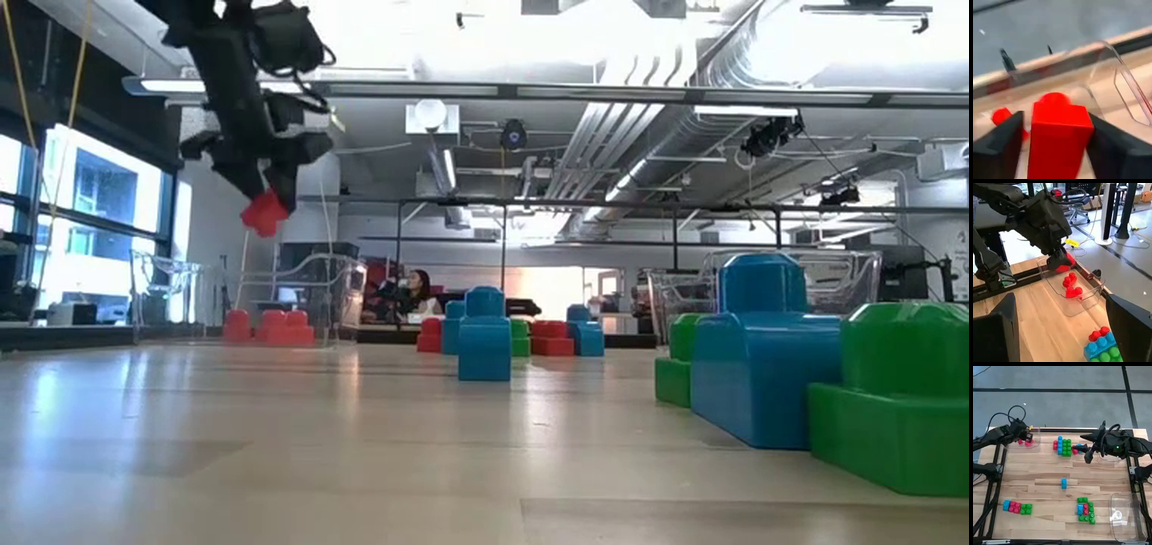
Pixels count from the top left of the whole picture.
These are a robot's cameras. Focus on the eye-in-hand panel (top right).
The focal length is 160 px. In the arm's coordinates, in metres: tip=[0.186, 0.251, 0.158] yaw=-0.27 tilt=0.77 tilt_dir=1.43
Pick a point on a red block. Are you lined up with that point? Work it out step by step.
Red block: pixel (1058, 134)
Where the gripper would land if lowered straight down: (1053, 119)
Error right in the picture ≈ 0.003 m
Error up in the picture ≈ -0.015 m
Picture right, in the arm's axes = (cos(yaw), sin(yaw)) = (cos(-0.27), sin(-0.27)) = (0.964, -0.267)
Picture up, in the arm's axes = (-sin(yaw), cos(yaw)) = (0.267, 0.964)
Move = error right × picture right + error up × picture up = 0.003 × (0.964, -0.267) + (-0.015) × (0.267, 0.964) = (-0.001, -0.015) m
New position = tip + move = (0.186, 0.251) + (-0.001, -0.015) = (0.185, 0.236) m
Length of the move = √((-0.001)² + (-0.015)²) = 0.015 m
Lined up (within 0.02 m)? 0.015 < 0.02, so yes
